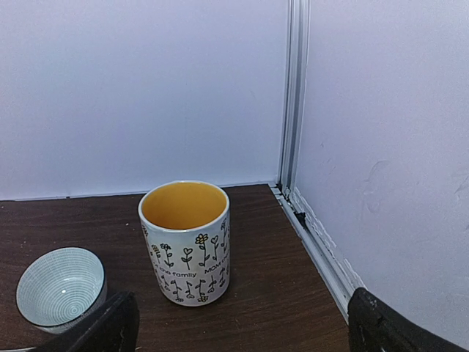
the flowered mug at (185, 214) left/right from fingers (centimetres): left: 6.2
the flowered mug ahead of fingertips along the gripper's axis (centimetres): 17.2
